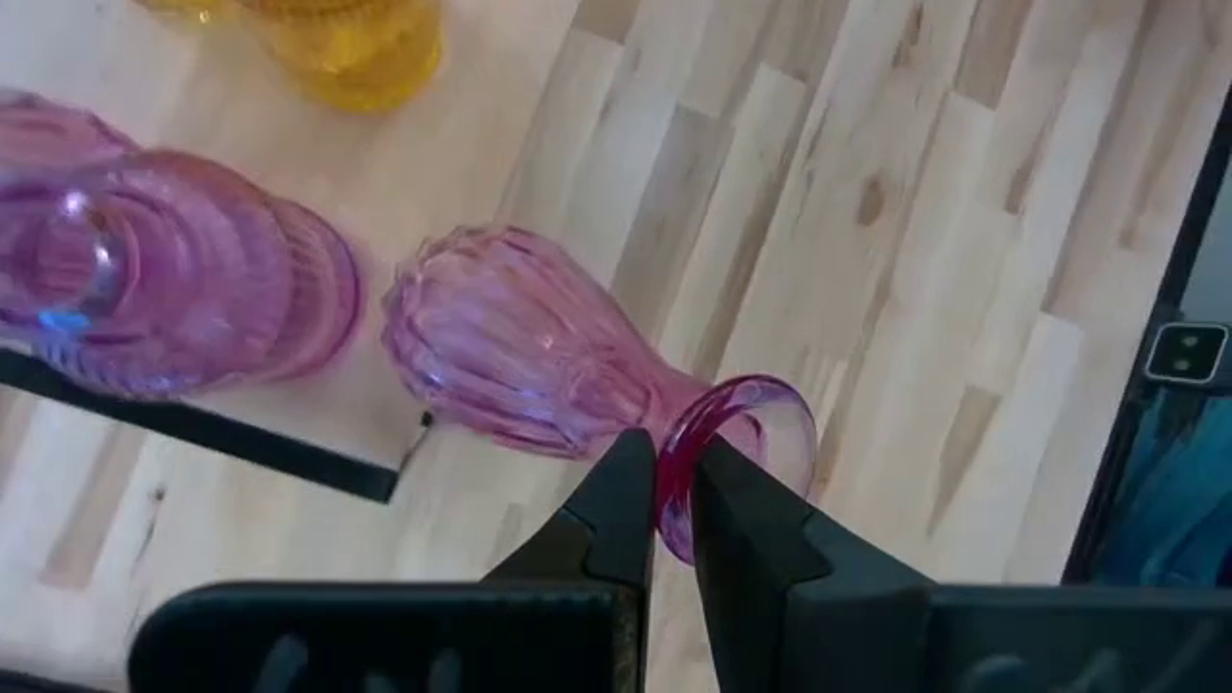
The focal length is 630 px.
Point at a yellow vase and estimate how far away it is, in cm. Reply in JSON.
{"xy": [357, 47], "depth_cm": 18.7}
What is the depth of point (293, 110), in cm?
23.1
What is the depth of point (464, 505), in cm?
38.9
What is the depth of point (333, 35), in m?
0.176
